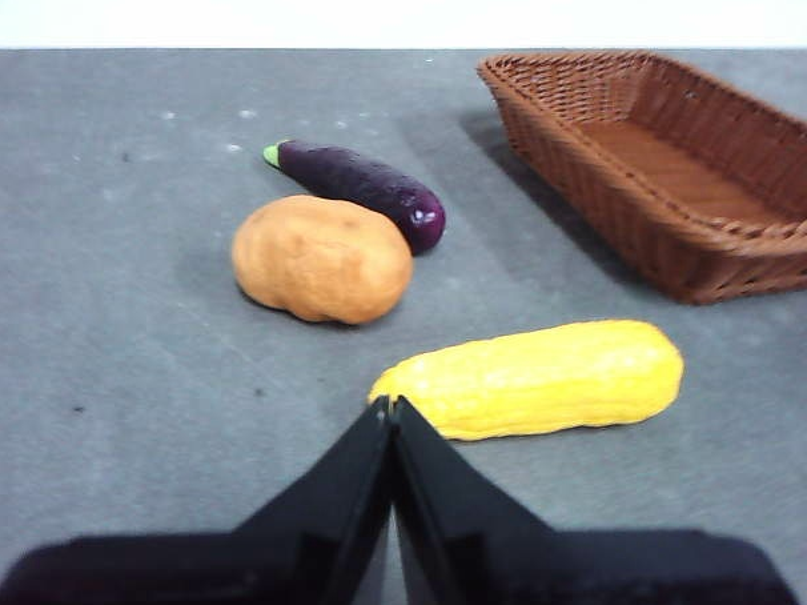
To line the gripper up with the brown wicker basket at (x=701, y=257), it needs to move 0.158 m right.
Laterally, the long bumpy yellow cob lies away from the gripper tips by 0.059 m right.
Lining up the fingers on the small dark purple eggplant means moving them 0.018 m left and 0.001 m up.
